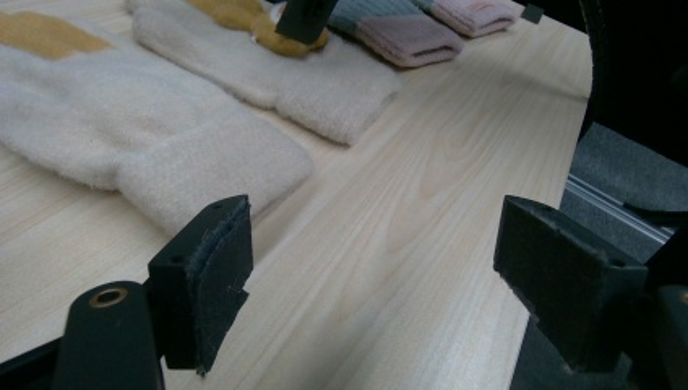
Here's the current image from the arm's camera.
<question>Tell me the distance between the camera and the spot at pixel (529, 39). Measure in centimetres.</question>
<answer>Approximately 34.9 cm</answer>
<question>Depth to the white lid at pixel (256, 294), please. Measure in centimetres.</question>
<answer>Not in frame</answer>
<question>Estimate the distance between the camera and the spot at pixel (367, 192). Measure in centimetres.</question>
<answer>Approximately 18.4 cm</answer>
